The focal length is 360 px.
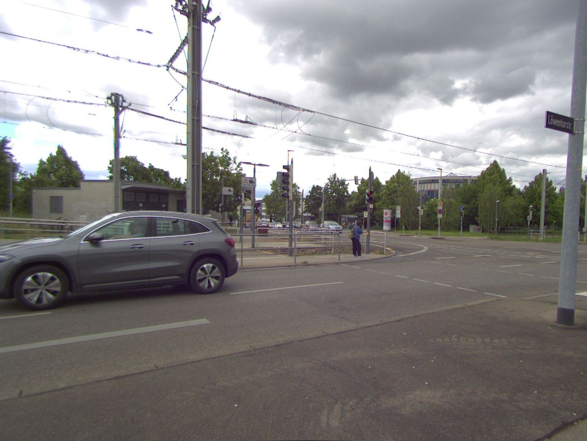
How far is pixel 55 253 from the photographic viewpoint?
20.8 ft

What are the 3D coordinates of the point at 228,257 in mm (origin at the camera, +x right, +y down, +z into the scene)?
(-1369, 749, 7653)

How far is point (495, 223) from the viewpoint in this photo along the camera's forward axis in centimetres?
5516

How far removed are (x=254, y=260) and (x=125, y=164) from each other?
47692 millimetres

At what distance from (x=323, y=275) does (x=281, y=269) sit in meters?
1.50

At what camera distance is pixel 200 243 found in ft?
24.2

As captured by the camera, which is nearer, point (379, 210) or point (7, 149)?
point (7, 149)

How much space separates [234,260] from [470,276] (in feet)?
21.1

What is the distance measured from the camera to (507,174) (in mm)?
64008

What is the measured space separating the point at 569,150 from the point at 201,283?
23.4ft

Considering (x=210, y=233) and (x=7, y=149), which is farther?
(x=7, y=149)

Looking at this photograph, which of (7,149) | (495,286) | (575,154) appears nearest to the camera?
(575,154)

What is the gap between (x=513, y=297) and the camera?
6.53m

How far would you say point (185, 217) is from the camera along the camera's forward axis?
7599mm

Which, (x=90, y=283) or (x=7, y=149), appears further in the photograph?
(x=7, y=149)

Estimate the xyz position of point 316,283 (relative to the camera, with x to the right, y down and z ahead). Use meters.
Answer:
(0.54, 1.40, 8.29)

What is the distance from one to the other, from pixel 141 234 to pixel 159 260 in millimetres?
582

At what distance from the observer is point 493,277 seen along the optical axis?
9.58 m

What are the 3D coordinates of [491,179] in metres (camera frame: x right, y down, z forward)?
(35.49, -6.99, 63.50)

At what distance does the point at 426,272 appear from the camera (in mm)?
10354

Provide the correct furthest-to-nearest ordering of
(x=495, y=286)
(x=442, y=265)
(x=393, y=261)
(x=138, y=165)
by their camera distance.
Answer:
(x=138, y=165) → (x=393, y=261) → (x=442, y=265) → (x=495, y=286)

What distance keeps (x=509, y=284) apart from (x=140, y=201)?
2717 centimetres

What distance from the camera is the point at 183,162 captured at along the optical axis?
11080mm
